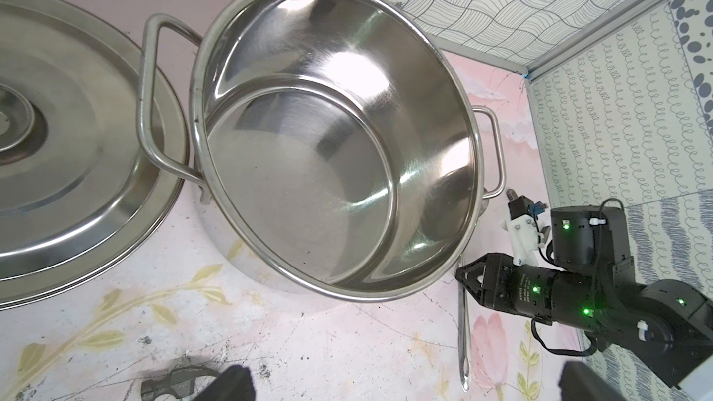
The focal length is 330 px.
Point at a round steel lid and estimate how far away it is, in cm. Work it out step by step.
Position in the image: (53, 195)
Opposite edges: (58, 0), (58, 292)
Apparent size = 292 - 0 = 292 px
True size ≈ 25.7 cm
Depth = focal length · true size / apparent size = 330 · 25.7 / 292 = 29.0 cm
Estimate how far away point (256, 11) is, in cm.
26.4
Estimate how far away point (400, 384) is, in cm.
42.5
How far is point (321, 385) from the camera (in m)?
0.37
